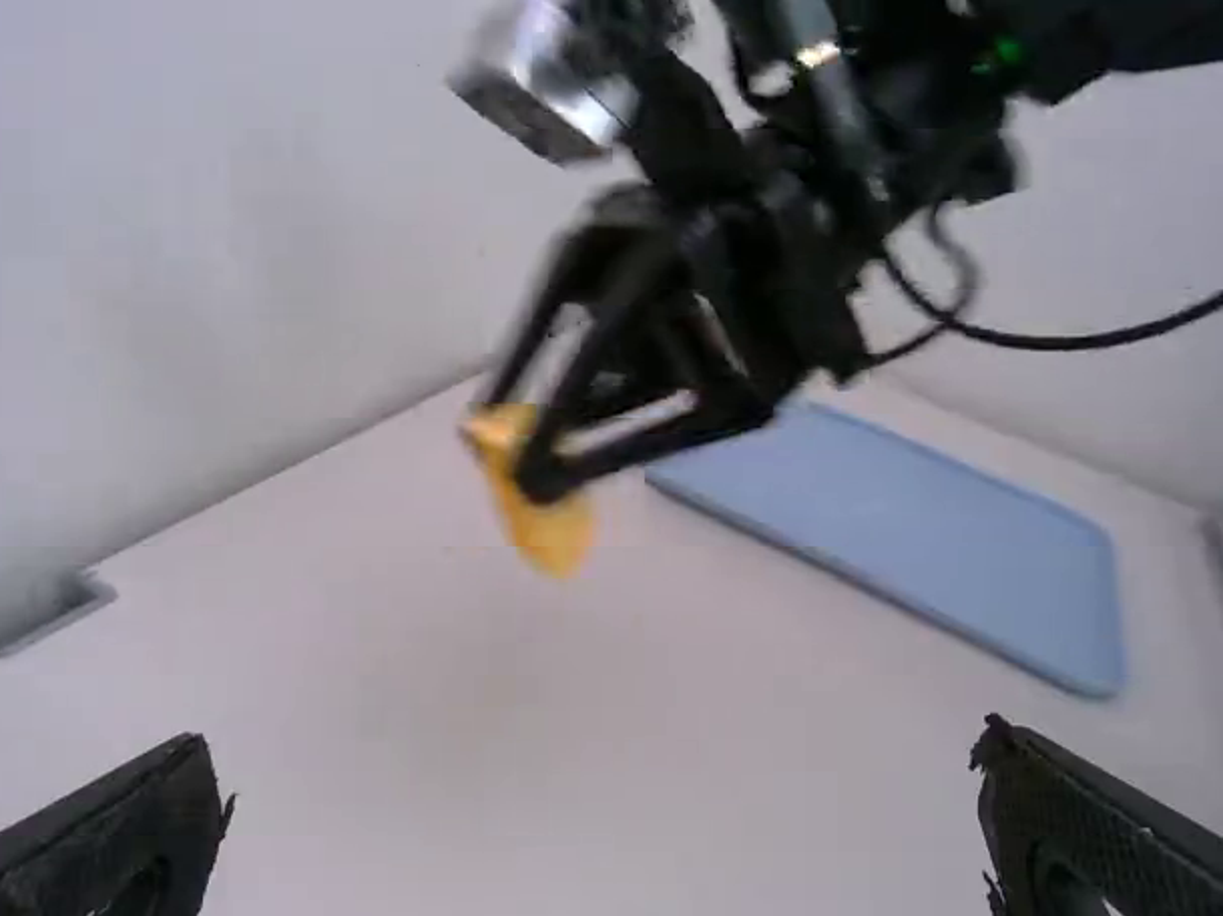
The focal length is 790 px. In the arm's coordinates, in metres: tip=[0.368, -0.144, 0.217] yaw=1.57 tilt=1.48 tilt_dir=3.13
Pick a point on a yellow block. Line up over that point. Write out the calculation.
Yellow block: pixel (553, 531)
Going straight down, the gripper lands: below the picture
Offset right in the picture ≈ -0.004 m
Offset up in the picture ≈ 0.141 m
Picture right, in the arm's axes = (cos(yaw), sin(yaw)) = (cos(1.57), sin(1.57)) = (0.001, 1.000)
Picture up, in the arm's axes = (-sin(yaw), cos(yaw)) = (-1.000, 0.001)
Move = offset right × picture right + offset up × picture up = -0.004 × (0.001, 1.000) + 0.141 × (-1.000, 0.001) = (-0.141, -0.004) m
Target = tip + move = (0.368, -0.144) + (-0.141, -0.004) = (0.227, -0.148) m
Length of the move = √((-0.141)² + (-0.004)²) = 0.141 m
Lined up to begin with (within 0.02 m)? 0.141 ≥ 0.02, so no
